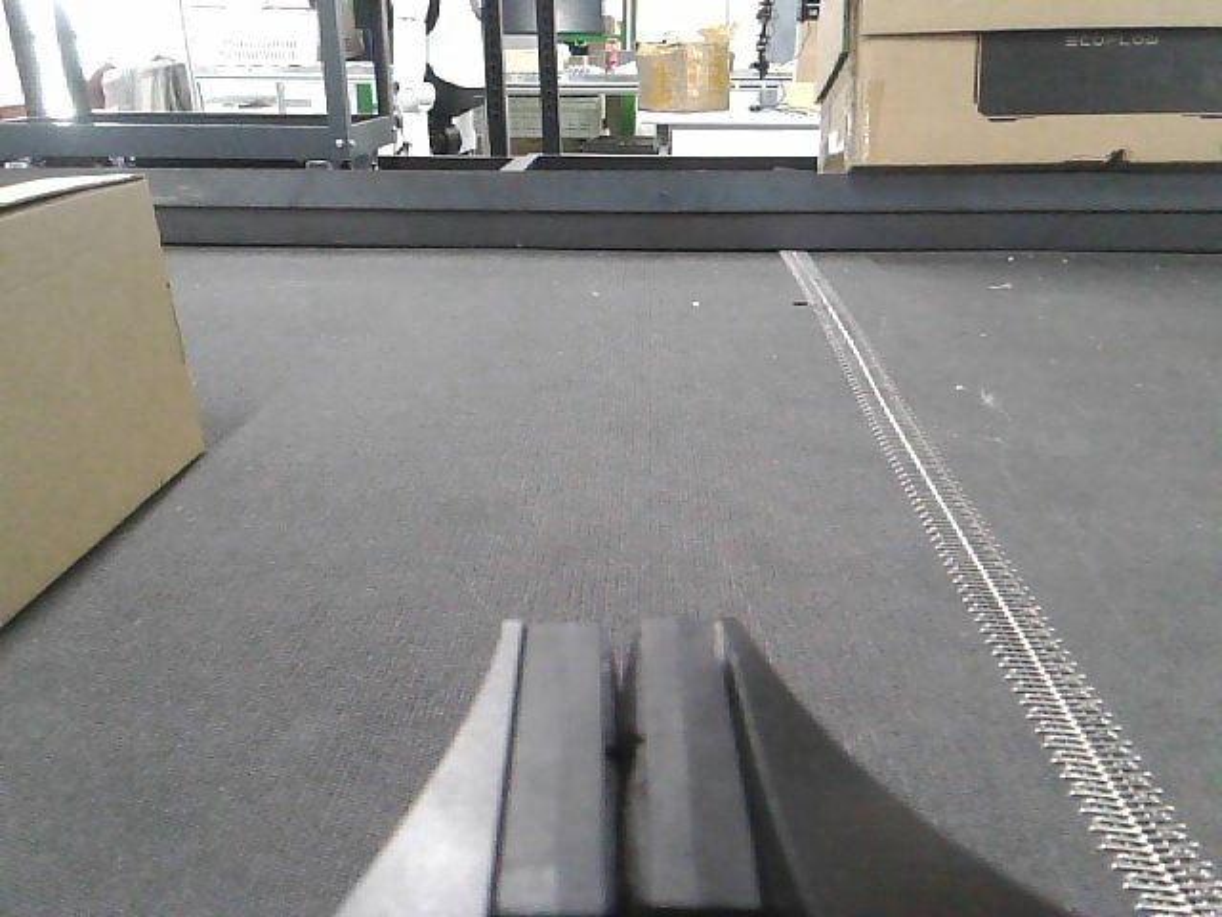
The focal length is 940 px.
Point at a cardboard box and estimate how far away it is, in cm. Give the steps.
Location: (100, 419)
Endpoints: (102, 176), (102, 537)
Size in the image = 537 - 176 = 361 px
Physical size ≈ 16.9 cm
Depth = focal length · physical size / size in the image = 940 · 16.9 / 361 = 44.0 cm
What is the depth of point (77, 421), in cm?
41.9
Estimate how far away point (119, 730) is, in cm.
31.9
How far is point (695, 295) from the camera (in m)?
0.84
